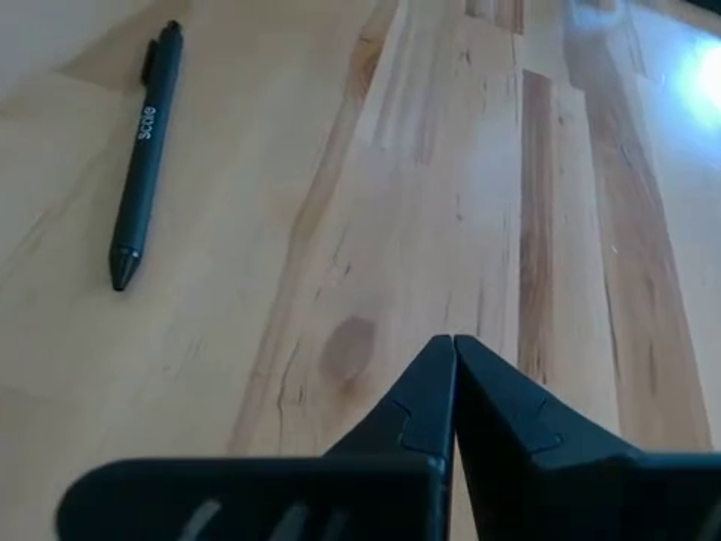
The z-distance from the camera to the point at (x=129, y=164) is 19 cm.
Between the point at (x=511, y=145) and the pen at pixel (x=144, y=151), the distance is 18 cm.
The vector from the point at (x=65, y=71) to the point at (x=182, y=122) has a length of 5 cm.
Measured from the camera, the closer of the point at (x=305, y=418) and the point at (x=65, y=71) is the point at (x=305, y=418).
